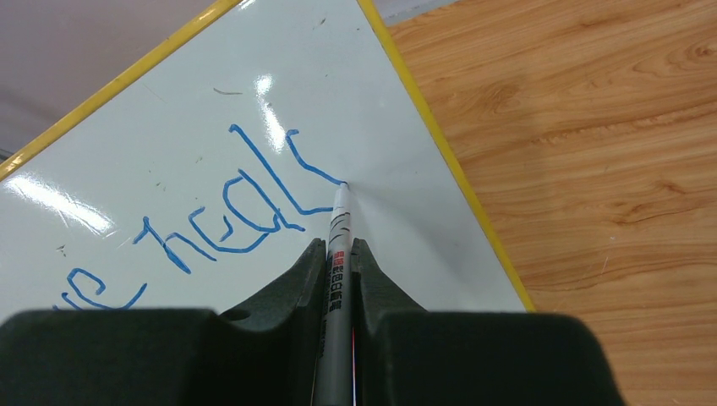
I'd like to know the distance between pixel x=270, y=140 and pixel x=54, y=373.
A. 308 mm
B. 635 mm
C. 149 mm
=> C. 149 mm
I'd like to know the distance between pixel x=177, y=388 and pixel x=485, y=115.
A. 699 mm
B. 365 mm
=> B. 365 mm
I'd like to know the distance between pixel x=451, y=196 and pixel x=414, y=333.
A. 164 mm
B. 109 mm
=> A. 164 mm
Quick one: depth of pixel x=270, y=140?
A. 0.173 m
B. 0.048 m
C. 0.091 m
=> A. 0.173 m
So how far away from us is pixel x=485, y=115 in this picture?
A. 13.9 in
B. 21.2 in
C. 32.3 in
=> A. 13.9 in
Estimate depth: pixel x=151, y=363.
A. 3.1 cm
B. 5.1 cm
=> A. 3.1 cm
